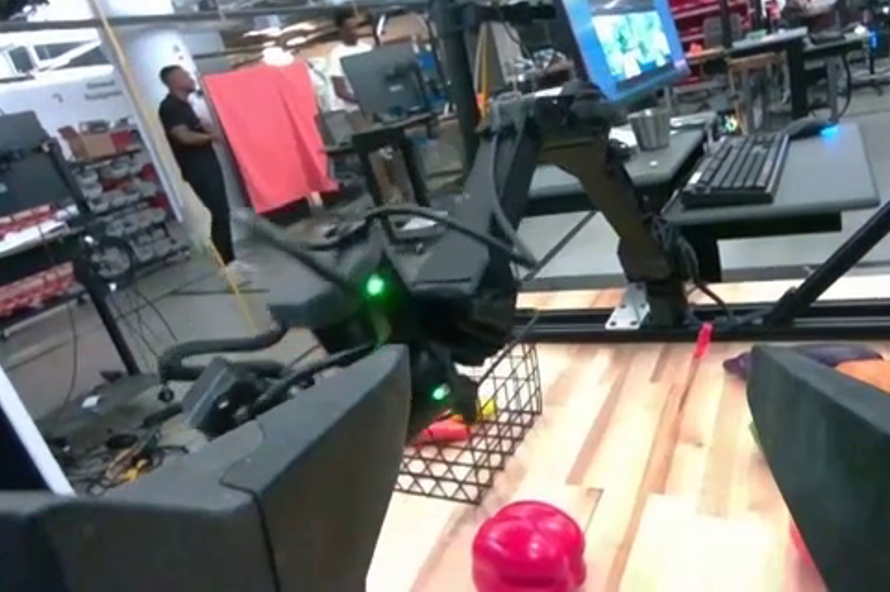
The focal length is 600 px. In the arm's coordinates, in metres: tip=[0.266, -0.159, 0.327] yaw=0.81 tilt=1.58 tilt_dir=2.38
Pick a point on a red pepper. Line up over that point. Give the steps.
Red pepper: pixel (528, 544)
Spot straight below the gripper: below the image
Error right in the image ≈ -0.057 m
Error up in the image ≈ 0.252 m
Image right, in the arm's axes = (cos(yaw), sin(yaw)) = (cos(0.81), sin(0.81)) = (0.689, 0.724)
Image up, in the arm's axes = (-sin(yaw), cos(yaw)) = (-0.724, 0.689)
Move = error right × image right + error up × image up = -0.057 × (0.689, 0.724) + 0.252 × (-0.724, 0.689) = (-0.222, 0.132) m
Target = tip + move = (0.266, -0.159) + (-0.222, 0.132) = (0.044, -0.027) m
Length of the move = √((-0.222)² + 0.132²) = 0.258 m
Lined up before the move (within 0.02 m)? 0.258 ≥ 0.02, so no
